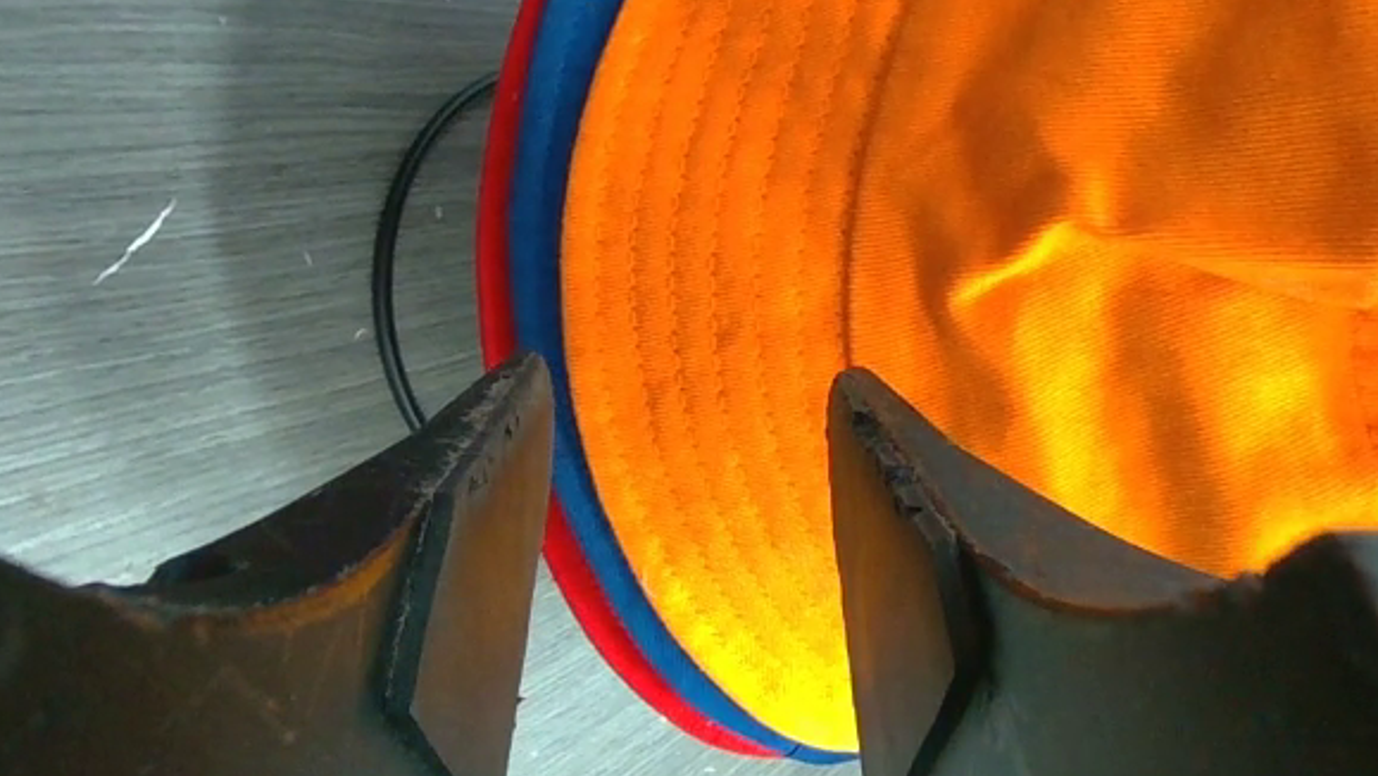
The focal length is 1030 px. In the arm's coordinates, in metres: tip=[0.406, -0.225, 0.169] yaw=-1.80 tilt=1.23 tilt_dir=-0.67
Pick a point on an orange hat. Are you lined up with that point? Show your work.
Orange hat: pixel (1143, 117)
Spot straight below the gripper: (211, 394)
Offset right in the picture: about 0.036 m
Offset up in the picture: about 0.038 m
Picture right, in the arm's axes = (cos(yaw), sin(yaw)) = (cos(-1.80), sin(-1.80)) = (-0.227, -0.974)
Picture up, in the arm's axes = (-sin(yaw), cos(yaw)) = (0.974, -0.227)
Move = offset right * picture right + offset up * picture up = 0.036 * (-0.227, -0.974) + 0.038 * (0.974, -0.227) = (0.029, -0.044) m
New position = tip + move = (0.406, -0.225) + (0.029, -0.044) = (0.435, -0.269) m
Distance to move = sqrt(0.029^2 + (-0.044)^2) = 0.053 m
Lined up (within 0.02 m)? 0.053 >= 0.02, so no
